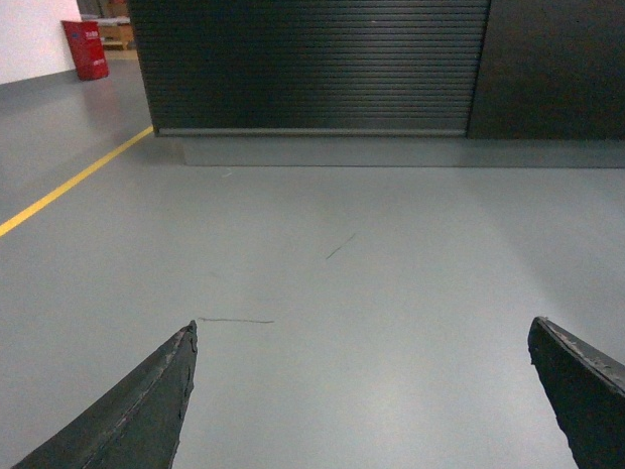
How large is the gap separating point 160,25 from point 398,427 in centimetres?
155.2

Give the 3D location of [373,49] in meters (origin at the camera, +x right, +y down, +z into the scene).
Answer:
(0.227, -0.685, 1.509)

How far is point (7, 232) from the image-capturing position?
1.335 metres

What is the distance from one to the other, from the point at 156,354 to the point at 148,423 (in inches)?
0.56

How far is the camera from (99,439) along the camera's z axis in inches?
2.61

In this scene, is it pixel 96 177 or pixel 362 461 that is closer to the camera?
pixel 362 461

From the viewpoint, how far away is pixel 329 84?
1.571 meters

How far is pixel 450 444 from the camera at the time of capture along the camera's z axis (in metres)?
0.675

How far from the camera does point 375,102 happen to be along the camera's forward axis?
1.593 metres

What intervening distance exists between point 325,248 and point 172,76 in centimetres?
95.8

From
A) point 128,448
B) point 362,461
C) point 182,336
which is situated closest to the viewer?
point 128,448

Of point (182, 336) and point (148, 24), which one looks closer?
point (182, 336)

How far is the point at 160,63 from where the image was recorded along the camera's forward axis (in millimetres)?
1579

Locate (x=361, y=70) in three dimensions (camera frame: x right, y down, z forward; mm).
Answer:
(186, -624, 1542)

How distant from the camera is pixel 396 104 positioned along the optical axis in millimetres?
1590

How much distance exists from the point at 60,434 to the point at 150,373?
0.058 ft

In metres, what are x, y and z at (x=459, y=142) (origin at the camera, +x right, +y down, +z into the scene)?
(0.620, -0.388, 1.703)

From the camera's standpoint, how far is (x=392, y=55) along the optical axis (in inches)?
59.60

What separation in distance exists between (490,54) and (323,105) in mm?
644

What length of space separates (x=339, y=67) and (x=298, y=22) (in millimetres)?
211

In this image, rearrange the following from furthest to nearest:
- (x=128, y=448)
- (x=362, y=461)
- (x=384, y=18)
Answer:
(x=384, y=18)
(x=362, y=461)
(x=128, y=448)

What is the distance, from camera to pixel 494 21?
143.8 cm

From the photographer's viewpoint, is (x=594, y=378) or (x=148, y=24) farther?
(x=148, y=24)
